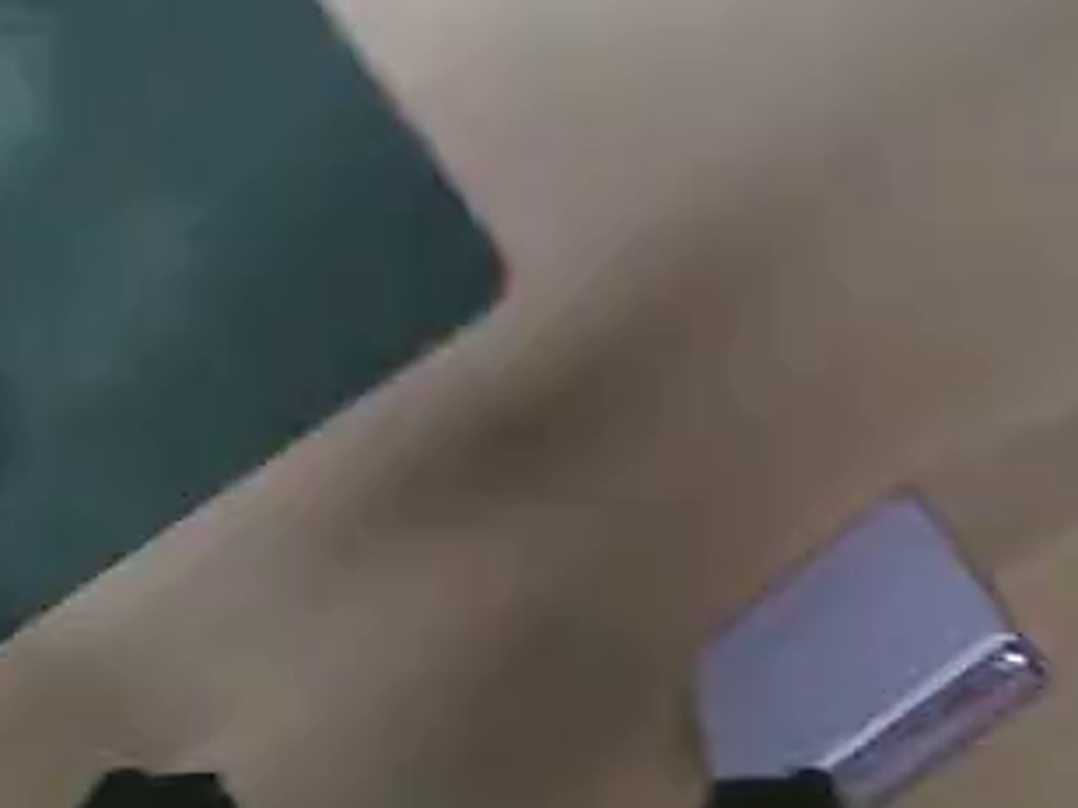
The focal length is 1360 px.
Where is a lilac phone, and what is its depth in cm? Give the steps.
Pixel: (876, 659)
Edges: (714, 774), (981, 581)
Apparent span = sqrt((981 - 714)^2 + (774 - 581)^2) = 329 px
Real span: about 7.5 cm
Depth = focal length * real span / apparent span = 1360 * 7.5 / 329 = 31.0 cm
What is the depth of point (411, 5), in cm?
32.0
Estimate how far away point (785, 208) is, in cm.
33.3
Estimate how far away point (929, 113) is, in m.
0.33
